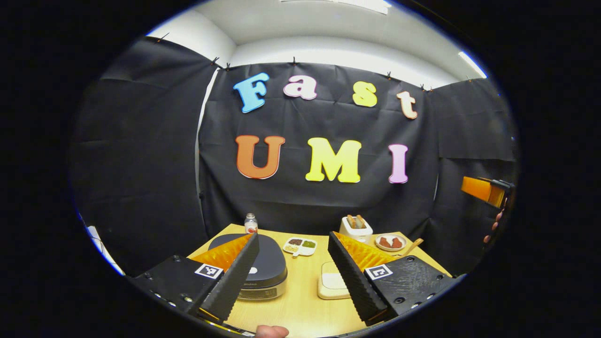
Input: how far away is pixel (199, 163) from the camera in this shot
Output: ~880 mm
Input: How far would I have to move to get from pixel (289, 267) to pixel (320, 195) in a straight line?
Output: ~530 mm
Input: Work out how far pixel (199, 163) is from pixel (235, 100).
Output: ~566 mm
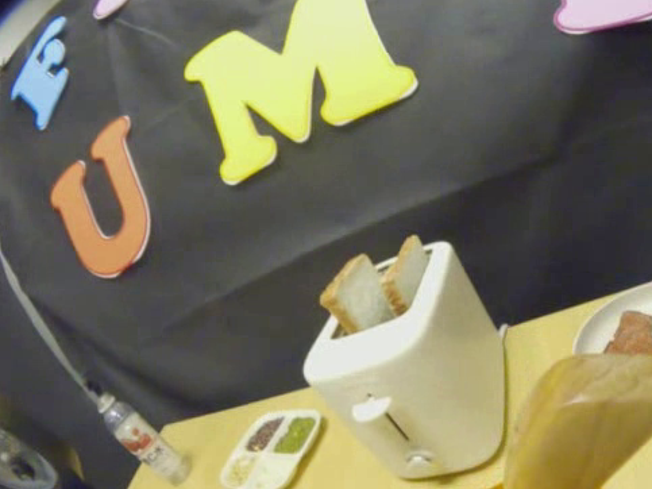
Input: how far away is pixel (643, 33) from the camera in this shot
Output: ~421 mm
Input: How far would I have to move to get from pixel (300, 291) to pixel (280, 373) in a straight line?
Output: ~202 mm
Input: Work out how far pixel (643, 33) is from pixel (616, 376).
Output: ~620 mm
